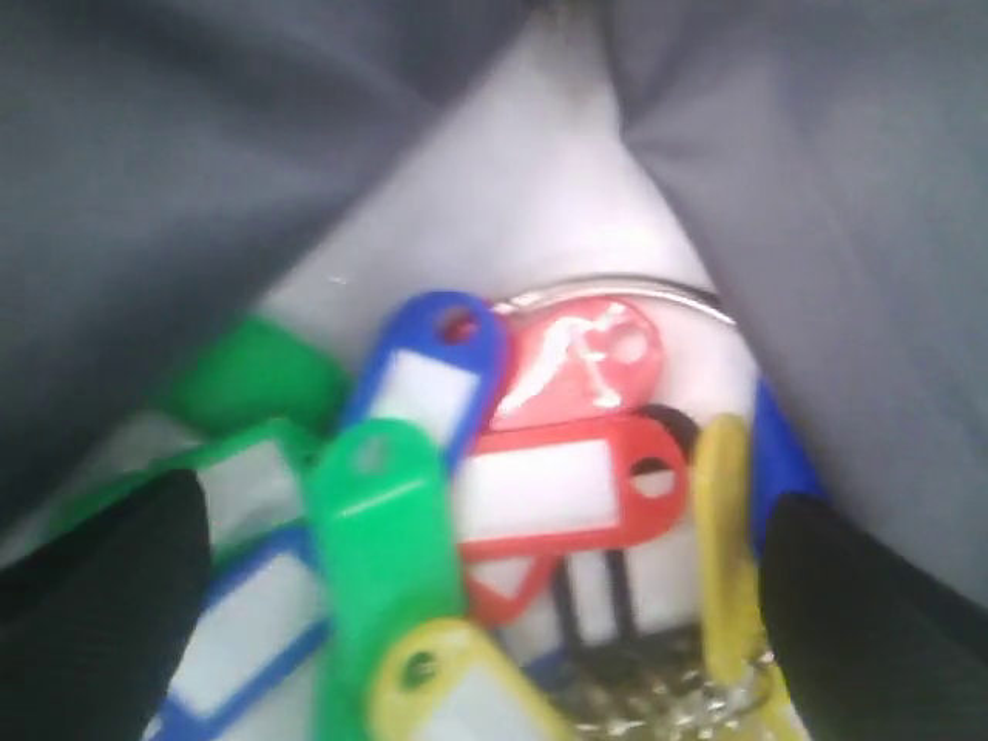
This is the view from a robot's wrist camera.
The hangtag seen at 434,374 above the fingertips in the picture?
Yes.

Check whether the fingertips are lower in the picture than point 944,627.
No.

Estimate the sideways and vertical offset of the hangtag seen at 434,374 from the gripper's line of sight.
0.9 cm left and 2.1 cm up.

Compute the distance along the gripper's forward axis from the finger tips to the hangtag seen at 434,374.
1.6 cm.

